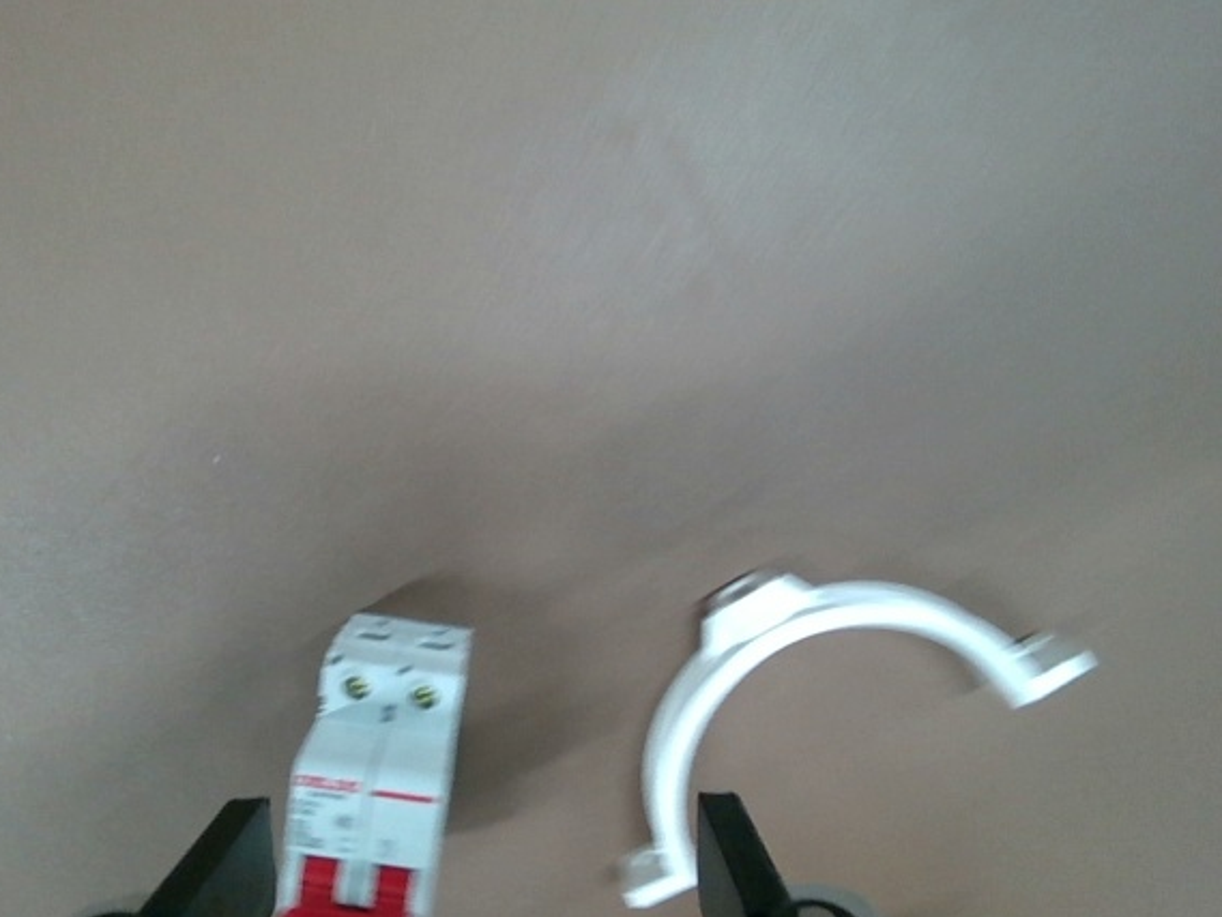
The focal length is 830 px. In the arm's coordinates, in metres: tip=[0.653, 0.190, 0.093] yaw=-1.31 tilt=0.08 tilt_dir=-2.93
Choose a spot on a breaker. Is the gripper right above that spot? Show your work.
Breaker: pixel (374, 761)
Spot straight below the gripper: (502, 654)
Gap right in the image ≈ -0.029 m
Gap up in the image ≈ -0.006 m
Image right, in the arm's axes = (cos(yaw), sin(yaw)) = (cos(-1.31), sin(-1.31)) = (0.258, -0.966)
Image up, in the arm's axes = (-sin(yaw), cos(yaw)) = (0.966, 0.258)
Move = gap right · image right + gap up · image up = -0.029 · (0.258, -0.966) + (-0.006) · (0.966, 0.258) = (-0.013, 0.026) m
New position = tip + move = (0.653, 0.190) + (-0.013, 0.026) = (0.640, 0.216) m
Distance to move = √((-0.013)² + 0.026²) = 0.029 m
Lined up (within 0.02 m)? 0.029 ≥ 0.02, so no
